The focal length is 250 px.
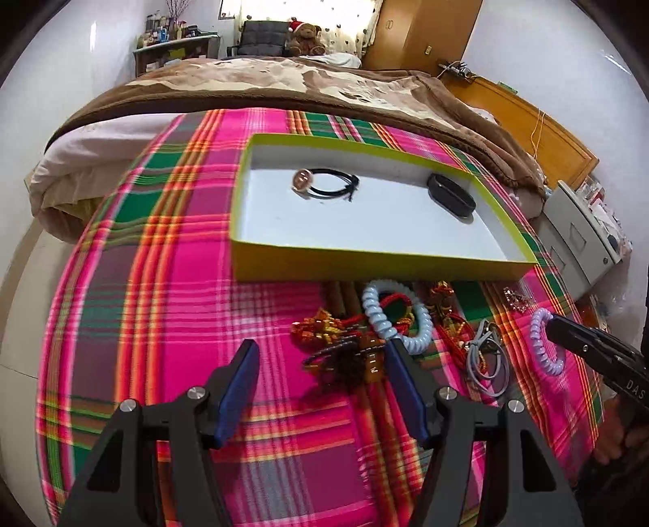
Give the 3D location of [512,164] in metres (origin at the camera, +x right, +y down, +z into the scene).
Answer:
(0.696, -0.418, 0.632)

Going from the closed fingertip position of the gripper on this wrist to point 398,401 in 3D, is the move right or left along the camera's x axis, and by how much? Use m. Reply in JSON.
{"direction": "right", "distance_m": 0.033}

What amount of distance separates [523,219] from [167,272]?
487 millimetres

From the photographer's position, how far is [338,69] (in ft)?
4.001

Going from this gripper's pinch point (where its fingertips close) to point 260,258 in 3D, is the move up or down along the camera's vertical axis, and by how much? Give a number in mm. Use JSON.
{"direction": "up", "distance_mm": 46}

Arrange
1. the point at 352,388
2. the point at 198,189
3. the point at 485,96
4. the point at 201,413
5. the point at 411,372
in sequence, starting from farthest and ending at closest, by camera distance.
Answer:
the point at 485,96 > the point at 198,189 > the point at 352,388 > the point at 411,372 > the point at 201,413

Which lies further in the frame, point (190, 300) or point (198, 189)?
point (198, 189)

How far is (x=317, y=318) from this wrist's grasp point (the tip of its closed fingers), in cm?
1.5

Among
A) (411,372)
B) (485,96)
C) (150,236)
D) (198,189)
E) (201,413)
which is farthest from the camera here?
(485,96)

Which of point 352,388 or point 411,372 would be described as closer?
point 411,372

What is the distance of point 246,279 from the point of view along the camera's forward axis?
14.5 cm

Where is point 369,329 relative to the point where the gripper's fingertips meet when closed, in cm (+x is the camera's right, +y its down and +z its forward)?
(2.7, -0.7, 0.1)

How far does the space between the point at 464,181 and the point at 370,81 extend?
126.1 cm

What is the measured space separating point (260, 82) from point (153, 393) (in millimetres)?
921

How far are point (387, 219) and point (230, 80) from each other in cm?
84.9

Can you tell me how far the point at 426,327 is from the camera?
14.5 centimetres

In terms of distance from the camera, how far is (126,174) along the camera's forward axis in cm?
18.2

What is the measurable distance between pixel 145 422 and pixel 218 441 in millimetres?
27

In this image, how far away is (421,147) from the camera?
35.7cm

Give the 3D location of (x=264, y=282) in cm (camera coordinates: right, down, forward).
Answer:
(-3.4, 0.2, 14.9)

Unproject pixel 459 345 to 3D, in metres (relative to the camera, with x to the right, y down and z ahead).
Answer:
(0.097, 0.046, 0.151)

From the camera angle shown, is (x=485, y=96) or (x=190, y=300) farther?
(x=485, y=96)

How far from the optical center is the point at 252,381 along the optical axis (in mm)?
103

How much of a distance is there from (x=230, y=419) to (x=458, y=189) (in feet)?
1.060

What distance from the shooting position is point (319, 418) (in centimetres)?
11.1

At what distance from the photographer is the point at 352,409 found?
0.383ft

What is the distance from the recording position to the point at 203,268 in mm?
146
